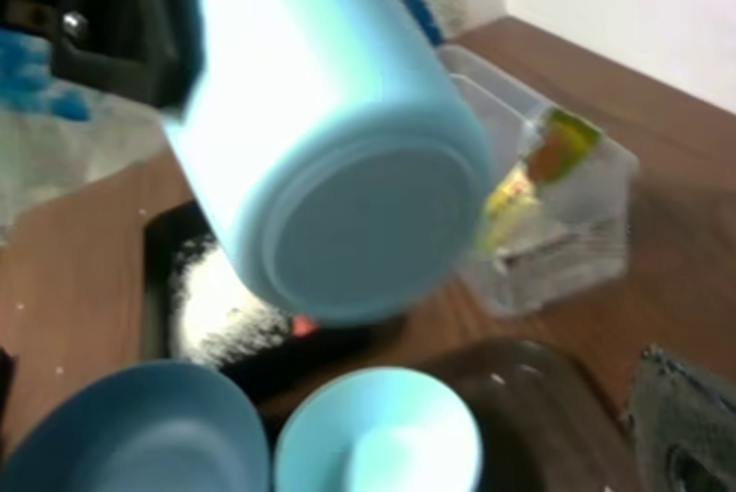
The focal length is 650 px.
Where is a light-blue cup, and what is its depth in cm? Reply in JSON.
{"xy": [378, 451], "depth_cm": 41.9}
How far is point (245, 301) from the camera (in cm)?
59.6
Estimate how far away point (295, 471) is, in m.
0.40
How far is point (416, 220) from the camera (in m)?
0.14
